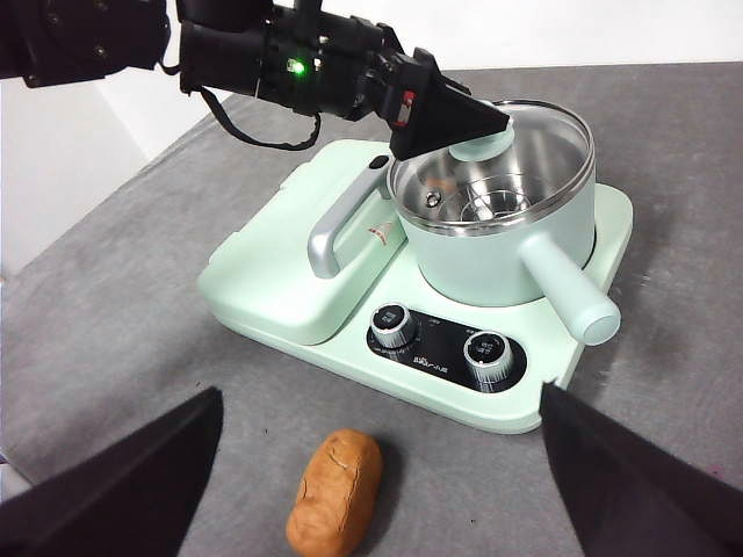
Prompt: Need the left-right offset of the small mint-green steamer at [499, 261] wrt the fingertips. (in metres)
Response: 0.086 metres to the right

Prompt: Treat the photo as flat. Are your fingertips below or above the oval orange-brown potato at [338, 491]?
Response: above

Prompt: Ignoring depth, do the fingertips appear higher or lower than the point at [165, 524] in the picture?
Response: higher

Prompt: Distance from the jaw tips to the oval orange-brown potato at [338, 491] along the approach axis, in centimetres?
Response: 18.2 centimetres

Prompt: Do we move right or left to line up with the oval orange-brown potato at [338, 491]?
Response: left

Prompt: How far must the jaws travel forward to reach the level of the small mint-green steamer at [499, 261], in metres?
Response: 0.254 metres

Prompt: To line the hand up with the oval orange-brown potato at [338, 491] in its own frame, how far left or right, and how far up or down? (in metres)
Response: 0.030 metres to the left, then 0.199 metres down

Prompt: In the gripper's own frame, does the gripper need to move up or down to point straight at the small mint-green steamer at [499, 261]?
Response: down

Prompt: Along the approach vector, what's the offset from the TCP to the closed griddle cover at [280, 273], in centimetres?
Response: 34.9 centimetres

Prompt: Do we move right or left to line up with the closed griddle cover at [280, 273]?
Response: left

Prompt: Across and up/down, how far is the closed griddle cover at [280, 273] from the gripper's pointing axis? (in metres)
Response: 0.093 metres to the left, then 0.100 metres down

